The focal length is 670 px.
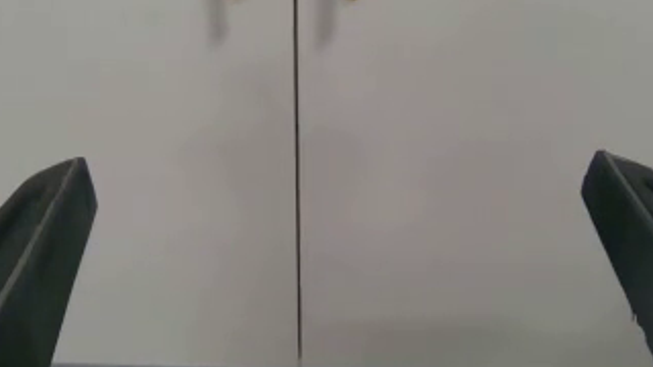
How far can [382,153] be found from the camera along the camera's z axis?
1.880 ft

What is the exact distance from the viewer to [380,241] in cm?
63.2

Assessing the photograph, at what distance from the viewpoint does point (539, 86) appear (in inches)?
21.06

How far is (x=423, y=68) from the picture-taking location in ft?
1.723

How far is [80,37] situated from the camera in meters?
0.508

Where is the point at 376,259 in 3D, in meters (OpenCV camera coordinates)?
(0.047, 0.076, 0.646)

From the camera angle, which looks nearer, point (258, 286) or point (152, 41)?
point (152, 41)

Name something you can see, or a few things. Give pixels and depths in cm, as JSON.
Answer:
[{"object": "cabinet doors", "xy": [500, 137], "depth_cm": 56.3}]

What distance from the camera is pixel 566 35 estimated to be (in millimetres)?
510

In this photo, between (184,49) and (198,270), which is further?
(198,270)

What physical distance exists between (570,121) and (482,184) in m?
0.090

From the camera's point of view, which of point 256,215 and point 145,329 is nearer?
point 256,215

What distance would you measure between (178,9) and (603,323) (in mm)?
524

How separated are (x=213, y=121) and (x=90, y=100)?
10.2cm

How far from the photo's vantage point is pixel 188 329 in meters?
0.707

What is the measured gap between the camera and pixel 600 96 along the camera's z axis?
1.771 ft

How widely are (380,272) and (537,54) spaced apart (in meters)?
0.256

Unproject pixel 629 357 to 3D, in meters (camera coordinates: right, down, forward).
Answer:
(0.329, 0.192, 0.730)
